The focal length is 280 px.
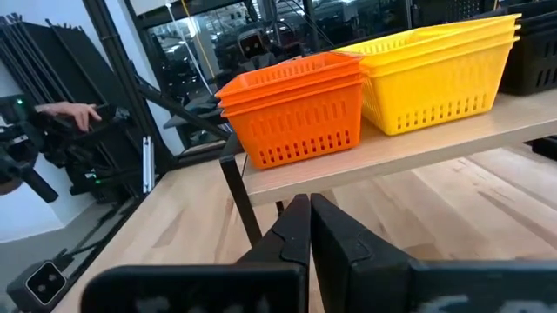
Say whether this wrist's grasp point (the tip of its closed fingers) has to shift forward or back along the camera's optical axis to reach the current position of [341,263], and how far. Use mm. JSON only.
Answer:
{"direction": "back", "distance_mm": 43}

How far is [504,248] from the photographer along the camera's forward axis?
0.948 ft

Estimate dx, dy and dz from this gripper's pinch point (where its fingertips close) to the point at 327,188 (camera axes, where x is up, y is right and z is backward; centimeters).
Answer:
(-0.4, 2.1, -10.4)

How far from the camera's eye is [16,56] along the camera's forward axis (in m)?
1.80

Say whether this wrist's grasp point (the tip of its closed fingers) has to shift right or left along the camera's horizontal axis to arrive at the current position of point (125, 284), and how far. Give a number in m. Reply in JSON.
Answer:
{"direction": "left", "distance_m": 0.031}

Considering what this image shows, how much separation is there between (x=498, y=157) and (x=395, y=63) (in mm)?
345

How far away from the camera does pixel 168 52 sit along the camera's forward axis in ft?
9.80

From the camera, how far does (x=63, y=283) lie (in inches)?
15.57

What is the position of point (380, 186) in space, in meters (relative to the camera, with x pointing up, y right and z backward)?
(-0.044, 0.149, -0.444)

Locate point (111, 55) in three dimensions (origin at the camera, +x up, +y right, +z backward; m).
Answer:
(0.252, -0.425, -0.682)

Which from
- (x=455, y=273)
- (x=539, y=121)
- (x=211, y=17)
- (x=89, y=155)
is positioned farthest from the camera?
(x=211, y=17)

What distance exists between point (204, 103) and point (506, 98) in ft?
3.77

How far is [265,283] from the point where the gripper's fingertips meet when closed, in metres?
0.07

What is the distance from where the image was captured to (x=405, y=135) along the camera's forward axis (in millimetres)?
240

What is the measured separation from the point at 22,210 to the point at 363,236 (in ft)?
7.95

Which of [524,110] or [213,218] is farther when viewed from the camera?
[213,218]

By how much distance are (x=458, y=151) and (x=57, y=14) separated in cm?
278.3

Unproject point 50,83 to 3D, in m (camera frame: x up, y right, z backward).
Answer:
(0.515, -1.625, -1.931)

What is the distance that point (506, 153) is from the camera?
437 mm

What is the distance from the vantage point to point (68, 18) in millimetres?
2098

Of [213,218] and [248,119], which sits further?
[213,218]

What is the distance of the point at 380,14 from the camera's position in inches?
130.56

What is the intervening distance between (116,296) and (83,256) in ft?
1.80

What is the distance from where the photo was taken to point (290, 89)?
7.99 inches

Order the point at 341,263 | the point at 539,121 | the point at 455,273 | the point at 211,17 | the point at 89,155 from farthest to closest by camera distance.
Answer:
the point at 211,17
the point at 89,155
the point at 539,121
the point at 341,263
the point at 455,273

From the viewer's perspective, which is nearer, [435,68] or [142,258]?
[435,68]
